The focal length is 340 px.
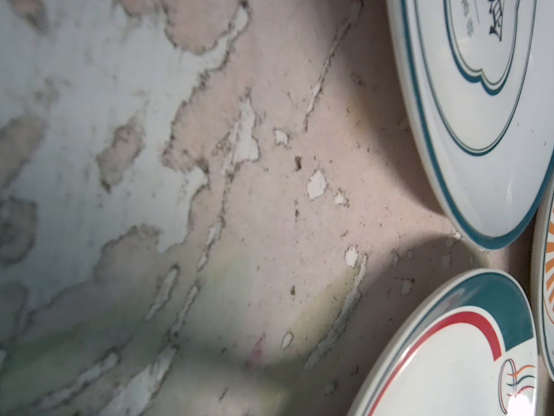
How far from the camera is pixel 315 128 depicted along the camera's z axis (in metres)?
0.101

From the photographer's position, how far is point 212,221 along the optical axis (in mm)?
83

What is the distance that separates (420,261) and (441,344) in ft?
0.107

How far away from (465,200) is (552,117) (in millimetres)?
103

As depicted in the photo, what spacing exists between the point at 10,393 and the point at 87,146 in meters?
0.044

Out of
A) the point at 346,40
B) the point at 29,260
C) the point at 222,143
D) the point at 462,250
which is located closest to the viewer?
the point at 29,260

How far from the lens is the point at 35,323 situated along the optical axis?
0.210 ft

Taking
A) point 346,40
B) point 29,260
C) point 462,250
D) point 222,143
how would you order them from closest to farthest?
1. point 29,260
2. point 222,143
3. point 346,40
4. point 462,250

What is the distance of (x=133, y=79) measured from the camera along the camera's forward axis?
7.6 cm

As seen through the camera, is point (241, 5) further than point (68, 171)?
Yes

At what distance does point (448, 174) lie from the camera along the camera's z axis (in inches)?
4.64

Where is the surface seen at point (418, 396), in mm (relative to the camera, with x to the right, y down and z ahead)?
(58, 71, 122)

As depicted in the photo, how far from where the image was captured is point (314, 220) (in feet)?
0.328

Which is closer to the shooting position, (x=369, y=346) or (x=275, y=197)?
(x=275, y=197)

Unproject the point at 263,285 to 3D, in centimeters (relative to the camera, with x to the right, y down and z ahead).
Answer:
(-0.3, 2.0, 9.0)

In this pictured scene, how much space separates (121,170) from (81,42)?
0.021 meters

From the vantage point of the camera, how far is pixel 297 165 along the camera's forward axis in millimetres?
97

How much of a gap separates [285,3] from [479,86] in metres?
0.090

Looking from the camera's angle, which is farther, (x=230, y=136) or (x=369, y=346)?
(x=369, y=346)

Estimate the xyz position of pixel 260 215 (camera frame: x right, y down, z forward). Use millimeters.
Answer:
(-4, 3, 90)

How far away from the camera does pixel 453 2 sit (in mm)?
123

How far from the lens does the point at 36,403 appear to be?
63 millimetres

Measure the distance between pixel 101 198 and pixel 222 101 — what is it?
3.3 cm
